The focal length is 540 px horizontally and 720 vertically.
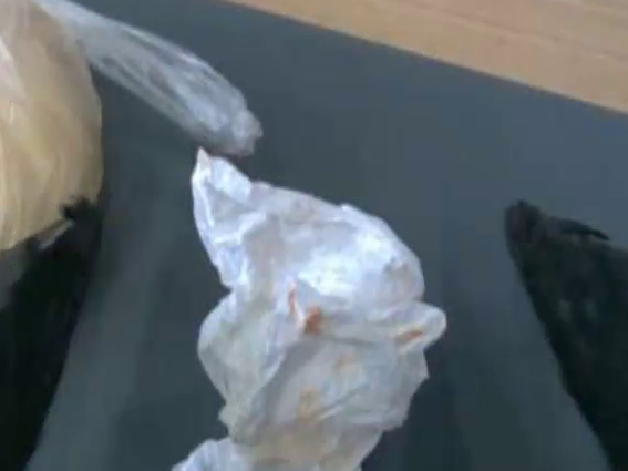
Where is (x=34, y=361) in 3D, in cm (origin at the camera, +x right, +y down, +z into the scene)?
(-5.0, 1.7, 9.2)

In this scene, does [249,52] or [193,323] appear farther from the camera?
[249,52]

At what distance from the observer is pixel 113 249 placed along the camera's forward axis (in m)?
0.15

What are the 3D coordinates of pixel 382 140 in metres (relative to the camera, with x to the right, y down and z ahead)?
(0.023, -0.025, 0.191)

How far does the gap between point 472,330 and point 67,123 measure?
0.393ft

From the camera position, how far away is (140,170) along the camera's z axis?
16.8 centimetres

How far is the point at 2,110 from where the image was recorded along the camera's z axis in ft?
0.38

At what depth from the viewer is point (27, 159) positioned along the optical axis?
12.3cm

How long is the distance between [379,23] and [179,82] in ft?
0.29

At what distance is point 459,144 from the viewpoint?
19.5 centimetres

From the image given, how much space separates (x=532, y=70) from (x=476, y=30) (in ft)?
0.08

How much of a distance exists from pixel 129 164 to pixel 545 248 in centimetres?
12.0

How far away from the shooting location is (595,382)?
101 mm

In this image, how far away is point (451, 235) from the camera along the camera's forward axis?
17.5 centimetres

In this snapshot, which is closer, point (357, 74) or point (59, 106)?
point (59, 106)

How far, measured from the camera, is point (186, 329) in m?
0.14

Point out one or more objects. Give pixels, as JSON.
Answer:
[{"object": "crumpled white tissue", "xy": [307, 347]}]

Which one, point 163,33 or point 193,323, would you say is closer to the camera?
point 193,323
